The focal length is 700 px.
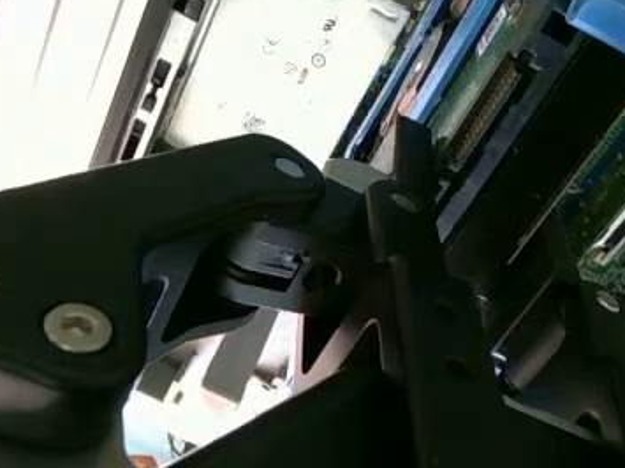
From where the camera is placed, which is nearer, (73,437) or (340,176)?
(73,437)

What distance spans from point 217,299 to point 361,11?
0.748 ft

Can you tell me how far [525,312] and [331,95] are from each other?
219mm

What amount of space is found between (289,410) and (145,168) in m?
0.041

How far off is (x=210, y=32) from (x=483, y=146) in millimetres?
223

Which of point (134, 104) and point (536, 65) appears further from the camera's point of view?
point (134, 104)

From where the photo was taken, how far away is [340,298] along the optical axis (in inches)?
4.44

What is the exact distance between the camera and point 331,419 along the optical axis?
78mm

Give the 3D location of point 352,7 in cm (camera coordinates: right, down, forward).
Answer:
(1.8, -9.9, 30.6)

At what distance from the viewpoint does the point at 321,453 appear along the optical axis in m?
0.073

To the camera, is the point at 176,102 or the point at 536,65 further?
the point at 176,102

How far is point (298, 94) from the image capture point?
1.089 ft

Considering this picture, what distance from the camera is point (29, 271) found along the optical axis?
0.253ft

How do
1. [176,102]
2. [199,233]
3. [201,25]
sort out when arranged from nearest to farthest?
1. [199,233]
2. [201,25]
3. [176,102]

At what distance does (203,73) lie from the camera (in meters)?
0.335

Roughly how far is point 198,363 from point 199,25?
0.376 m

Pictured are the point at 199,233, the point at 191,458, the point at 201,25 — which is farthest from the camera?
the point at 201,25

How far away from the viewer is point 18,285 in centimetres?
7.5

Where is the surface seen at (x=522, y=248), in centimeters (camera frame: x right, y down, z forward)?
(4.1, 0.3, 13.2)

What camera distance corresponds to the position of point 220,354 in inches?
19.18

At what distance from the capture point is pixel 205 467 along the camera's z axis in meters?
0.068

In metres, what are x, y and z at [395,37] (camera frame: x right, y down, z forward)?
(0.037, -0.088, 0.310)
